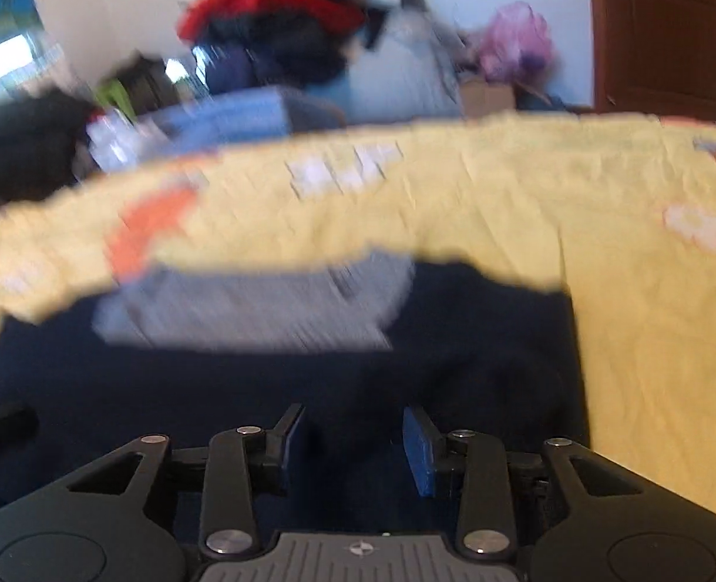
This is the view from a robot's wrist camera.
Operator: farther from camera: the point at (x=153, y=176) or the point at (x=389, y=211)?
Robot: the point at (x=153, y=176)
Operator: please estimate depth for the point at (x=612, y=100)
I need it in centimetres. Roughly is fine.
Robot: 165 centimetres
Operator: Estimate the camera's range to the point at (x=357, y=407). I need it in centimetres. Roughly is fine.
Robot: 16 centimetres
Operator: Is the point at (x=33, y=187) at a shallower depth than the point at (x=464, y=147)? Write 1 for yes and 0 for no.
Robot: 0
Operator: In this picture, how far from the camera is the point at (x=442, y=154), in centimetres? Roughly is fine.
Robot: 36 centimetres
